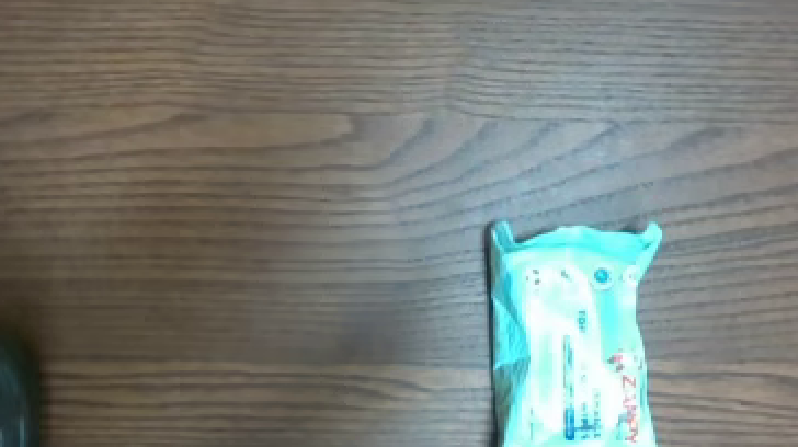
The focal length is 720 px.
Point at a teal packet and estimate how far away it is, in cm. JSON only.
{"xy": [568, 342], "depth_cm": 33.3}
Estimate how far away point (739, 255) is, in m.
0.357
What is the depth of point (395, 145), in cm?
35.2
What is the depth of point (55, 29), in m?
0.347
